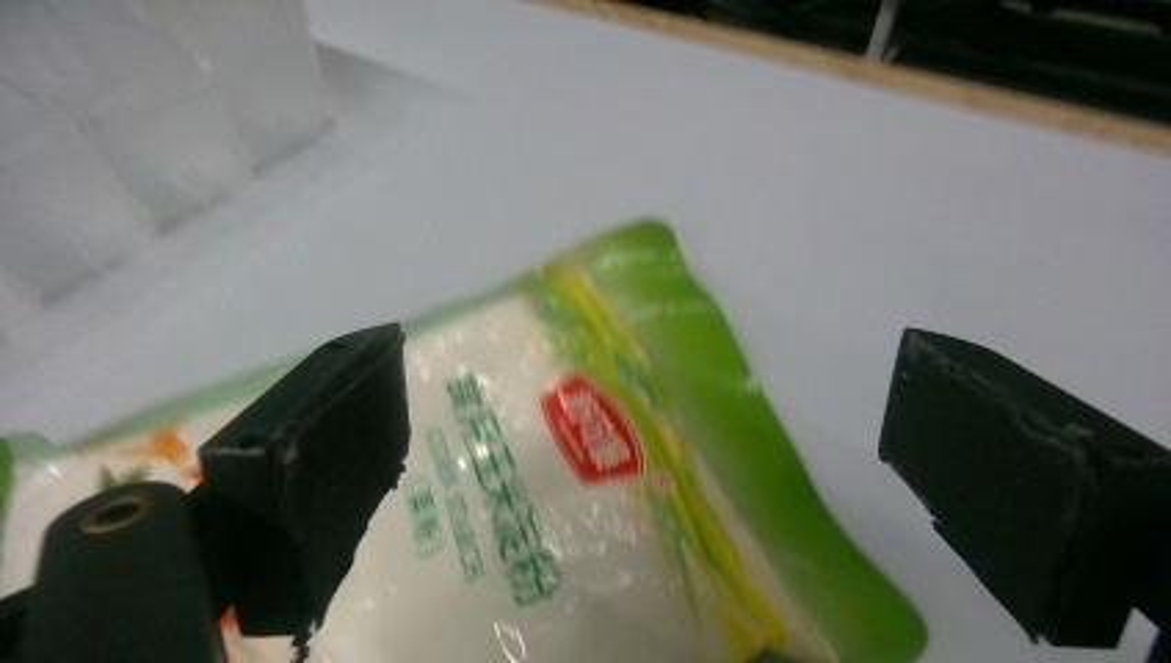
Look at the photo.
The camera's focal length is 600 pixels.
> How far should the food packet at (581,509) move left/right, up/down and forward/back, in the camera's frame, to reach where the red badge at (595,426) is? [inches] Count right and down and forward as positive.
0.1, -0.7, 0.6
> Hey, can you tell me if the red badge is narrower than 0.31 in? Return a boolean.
False
